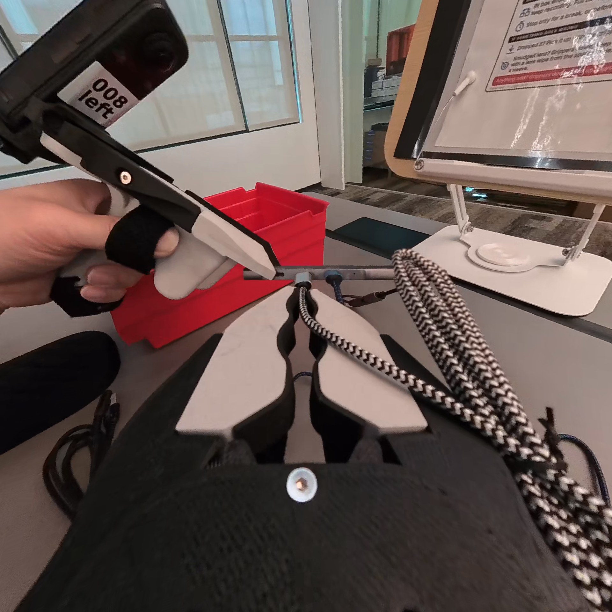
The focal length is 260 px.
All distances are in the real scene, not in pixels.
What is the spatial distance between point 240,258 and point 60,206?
9.7cm

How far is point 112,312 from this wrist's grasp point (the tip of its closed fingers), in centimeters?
22.5

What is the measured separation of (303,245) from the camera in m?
0.37

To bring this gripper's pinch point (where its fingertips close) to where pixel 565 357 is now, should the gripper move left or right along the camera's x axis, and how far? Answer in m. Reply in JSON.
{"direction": "right", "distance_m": 0.249}

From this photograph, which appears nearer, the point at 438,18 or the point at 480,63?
the point at 480,63

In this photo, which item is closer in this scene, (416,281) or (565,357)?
(416,281)

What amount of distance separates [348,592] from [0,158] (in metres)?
2.94

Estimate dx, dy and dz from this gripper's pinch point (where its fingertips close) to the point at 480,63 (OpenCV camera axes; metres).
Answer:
(0.183, -0.245, 0.123)

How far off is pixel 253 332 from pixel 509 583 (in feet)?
0.27

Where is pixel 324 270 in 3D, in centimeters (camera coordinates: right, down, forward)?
(1.2, -2.3, 16.6)

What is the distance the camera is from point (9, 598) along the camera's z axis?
159mm

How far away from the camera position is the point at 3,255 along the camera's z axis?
0.13m

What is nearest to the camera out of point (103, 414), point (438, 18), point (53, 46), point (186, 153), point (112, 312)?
point (53, 46)

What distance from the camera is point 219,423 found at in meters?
0.07

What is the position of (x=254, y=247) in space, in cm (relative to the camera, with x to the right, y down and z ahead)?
(-3.2, -3.6, 16.0)

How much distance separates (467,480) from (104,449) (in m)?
0.27

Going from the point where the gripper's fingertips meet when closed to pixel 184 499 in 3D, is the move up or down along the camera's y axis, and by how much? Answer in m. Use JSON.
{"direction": "down", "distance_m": 0.044}

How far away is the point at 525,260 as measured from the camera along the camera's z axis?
1.165 ft

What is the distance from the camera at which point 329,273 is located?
0.543 ft

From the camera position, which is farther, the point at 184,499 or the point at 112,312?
the point at 112,312

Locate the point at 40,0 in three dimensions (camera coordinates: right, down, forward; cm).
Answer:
(-169.5, -194.7, 163.8)

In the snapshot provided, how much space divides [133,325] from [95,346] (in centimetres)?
8.1

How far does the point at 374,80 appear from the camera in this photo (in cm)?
290.7

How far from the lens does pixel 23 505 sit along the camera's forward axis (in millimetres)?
199

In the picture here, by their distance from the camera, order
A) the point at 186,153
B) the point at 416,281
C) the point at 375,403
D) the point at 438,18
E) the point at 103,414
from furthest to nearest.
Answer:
the point at 186,153 → the point at 438,18 → the point at 103,414 → the point at 416,281 → the point at 375,403

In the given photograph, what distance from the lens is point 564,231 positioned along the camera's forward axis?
6.044 feet

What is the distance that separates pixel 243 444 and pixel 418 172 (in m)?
0.36
